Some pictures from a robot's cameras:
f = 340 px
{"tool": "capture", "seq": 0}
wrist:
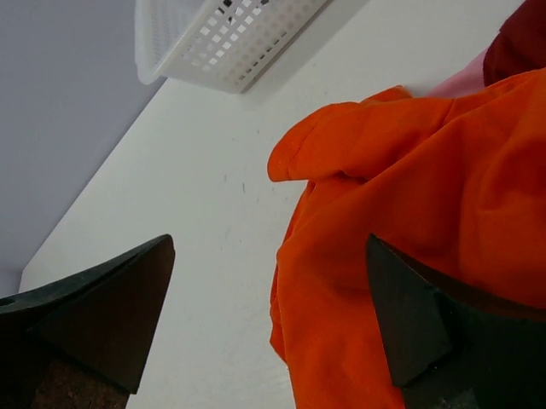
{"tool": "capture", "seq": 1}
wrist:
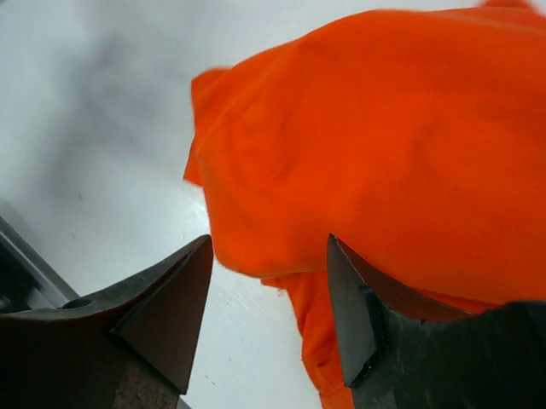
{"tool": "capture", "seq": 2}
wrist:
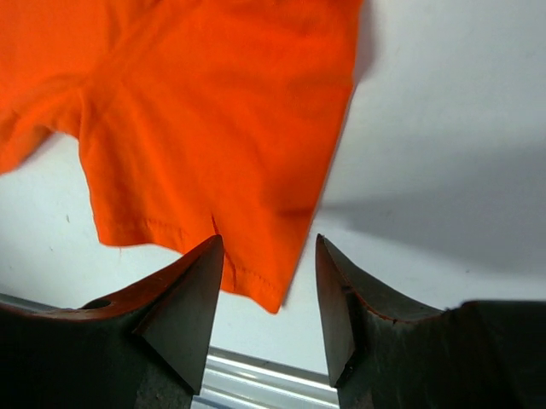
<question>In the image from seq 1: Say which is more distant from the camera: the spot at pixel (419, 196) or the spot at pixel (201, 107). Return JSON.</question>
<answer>{"estimate": "spot at pixel (201, 107)"}</answer>
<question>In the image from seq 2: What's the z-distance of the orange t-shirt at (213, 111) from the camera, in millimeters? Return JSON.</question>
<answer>{"estimate_mm": 160}</answer>
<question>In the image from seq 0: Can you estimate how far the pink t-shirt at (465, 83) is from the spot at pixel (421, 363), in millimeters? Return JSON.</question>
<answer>{"estimate_mm": 172}</answer>
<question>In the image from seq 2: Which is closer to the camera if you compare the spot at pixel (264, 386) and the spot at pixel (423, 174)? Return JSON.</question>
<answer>{"estimate": "spot at pixel (423, 174)"}</answer>
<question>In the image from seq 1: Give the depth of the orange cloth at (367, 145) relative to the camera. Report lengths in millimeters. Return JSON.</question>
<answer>{"estimate_mm": 190}</answer>
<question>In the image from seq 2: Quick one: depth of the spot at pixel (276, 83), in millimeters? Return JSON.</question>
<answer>{"estimate_mm": 140}</answer>
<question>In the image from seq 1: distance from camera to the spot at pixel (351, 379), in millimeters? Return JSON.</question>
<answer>{"estimate_mm": 97}</answer>
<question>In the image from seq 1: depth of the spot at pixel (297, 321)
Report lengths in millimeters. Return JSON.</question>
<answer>{"estimate_mm": 240}</answer>
